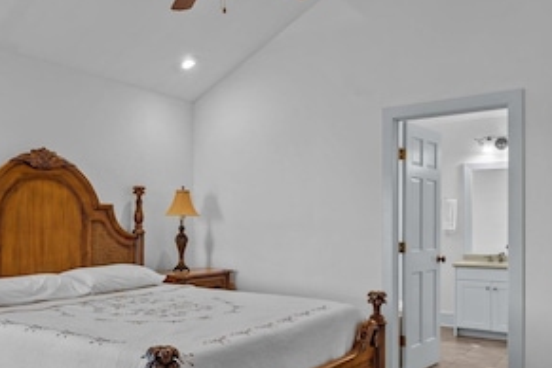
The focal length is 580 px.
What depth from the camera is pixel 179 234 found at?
17.3 ft

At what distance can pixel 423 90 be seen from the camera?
471cm

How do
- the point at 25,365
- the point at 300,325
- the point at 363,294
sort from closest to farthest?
the point at 25,365 < the point at 300,325 < the point at 363,294

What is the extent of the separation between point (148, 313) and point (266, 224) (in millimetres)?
2333

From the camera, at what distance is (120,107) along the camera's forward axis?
4.99 m

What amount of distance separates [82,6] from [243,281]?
279 cm

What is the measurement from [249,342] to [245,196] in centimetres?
302

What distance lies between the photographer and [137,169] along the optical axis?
16.8 feet

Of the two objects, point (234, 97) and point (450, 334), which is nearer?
point (234, 97)

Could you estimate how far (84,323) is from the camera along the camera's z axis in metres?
2.72

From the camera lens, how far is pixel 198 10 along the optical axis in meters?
4.62

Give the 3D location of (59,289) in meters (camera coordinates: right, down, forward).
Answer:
(-1.42, 0.69, 3.61)

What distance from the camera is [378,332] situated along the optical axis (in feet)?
11.9

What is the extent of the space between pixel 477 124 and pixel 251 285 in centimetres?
347

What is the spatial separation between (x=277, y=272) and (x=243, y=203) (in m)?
0.72

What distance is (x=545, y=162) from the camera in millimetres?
4251

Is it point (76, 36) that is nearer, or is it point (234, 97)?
point (76, 36)

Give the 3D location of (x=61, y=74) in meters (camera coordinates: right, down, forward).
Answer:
(-1.68, -0.85, 4.45)

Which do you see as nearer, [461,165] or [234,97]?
[234,97]

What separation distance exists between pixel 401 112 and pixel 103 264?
2624 millimetres

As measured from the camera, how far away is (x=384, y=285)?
15.4 feet

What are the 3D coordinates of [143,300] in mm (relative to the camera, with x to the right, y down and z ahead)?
(-851, 747, 3594)

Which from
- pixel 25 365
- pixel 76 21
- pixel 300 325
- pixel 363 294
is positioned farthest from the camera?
pixel 363 294
